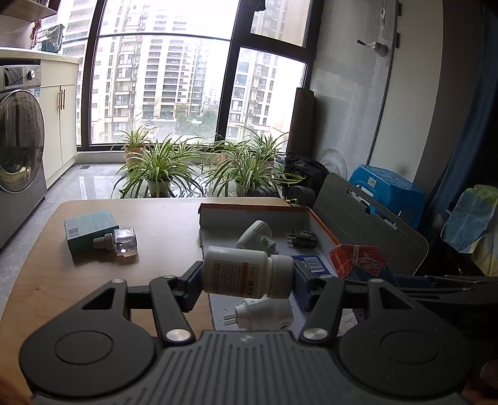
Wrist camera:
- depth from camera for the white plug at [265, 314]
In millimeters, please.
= 236
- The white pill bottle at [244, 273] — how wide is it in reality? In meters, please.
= 0.028
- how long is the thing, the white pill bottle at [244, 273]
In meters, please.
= 0.053
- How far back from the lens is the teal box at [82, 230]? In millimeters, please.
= 314
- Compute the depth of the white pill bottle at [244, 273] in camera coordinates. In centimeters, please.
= 13.0
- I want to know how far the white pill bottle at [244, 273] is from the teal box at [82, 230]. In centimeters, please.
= 33.0
